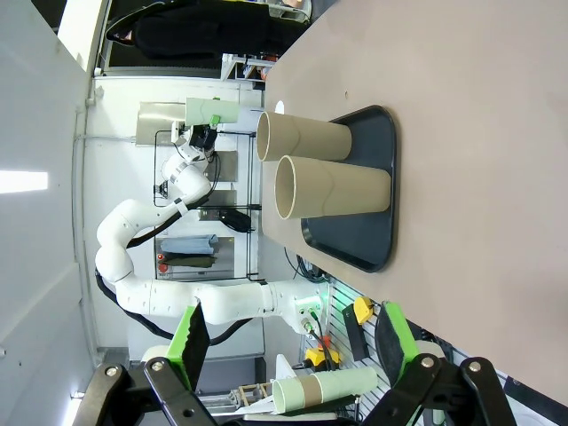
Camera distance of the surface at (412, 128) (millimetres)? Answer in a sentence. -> Along the camera's viewing axis, the surface at (412, 128) is 408 millimetres out.
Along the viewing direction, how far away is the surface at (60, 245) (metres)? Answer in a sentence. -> The range from the camera to the surface at (60, 245) is 3.037 metres.
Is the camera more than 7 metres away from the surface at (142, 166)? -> no
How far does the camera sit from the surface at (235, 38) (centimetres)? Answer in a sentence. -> From where the picture was taken, the surface at (235, 38) is about 209.0 centimetres away.
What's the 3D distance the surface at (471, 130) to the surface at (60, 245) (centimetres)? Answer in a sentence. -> The surface at (471, 130) and the surface at (60, 245) sit about 389.7 centimetres from each other.
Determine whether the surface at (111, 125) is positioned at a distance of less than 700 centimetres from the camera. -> yes
